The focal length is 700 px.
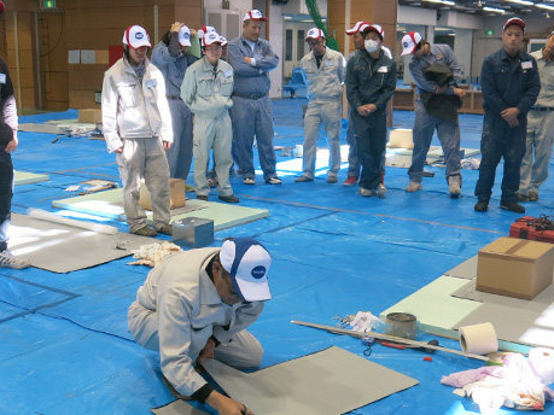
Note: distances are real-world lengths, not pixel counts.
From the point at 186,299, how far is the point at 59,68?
1482 cm

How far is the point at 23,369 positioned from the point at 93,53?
13152mm

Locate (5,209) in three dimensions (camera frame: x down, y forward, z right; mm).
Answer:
(12, 4653, -1844)

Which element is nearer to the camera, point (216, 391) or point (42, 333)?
point (216, 391)

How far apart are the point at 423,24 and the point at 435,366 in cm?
2662

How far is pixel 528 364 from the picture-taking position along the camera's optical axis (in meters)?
3.26

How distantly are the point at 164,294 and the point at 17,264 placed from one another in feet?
7.88

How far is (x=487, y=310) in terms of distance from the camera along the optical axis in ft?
13.3

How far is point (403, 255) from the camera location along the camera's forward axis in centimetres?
525

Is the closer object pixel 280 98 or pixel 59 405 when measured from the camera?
pixel 59 405

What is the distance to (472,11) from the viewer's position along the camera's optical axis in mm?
29787

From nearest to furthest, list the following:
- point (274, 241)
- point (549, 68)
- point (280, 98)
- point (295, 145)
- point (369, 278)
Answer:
point (369, 278) → point (274, 241) → point (549, 68) → point (295, 145) → point (280, 98)

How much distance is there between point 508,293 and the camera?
4309mm

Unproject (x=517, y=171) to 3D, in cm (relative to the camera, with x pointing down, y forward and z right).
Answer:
(-32, 657, 218)

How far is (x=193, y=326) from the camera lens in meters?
2.85

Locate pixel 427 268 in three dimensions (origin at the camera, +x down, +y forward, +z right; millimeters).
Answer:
(423, 4958, 1042)

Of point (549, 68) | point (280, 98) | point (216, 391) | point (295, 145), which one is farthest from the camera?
point (280, 98)

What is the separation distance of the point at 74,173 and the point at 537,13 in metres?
27.2

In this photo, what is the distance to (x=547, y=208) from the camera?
22.6ft

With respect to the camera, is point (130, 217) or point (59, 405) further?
point (130, 217)

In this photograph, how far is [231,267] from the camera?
8.50 feet

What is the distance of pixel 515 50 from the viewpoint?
619 centimetres

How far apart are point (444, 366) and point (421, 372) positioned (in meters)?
0.14
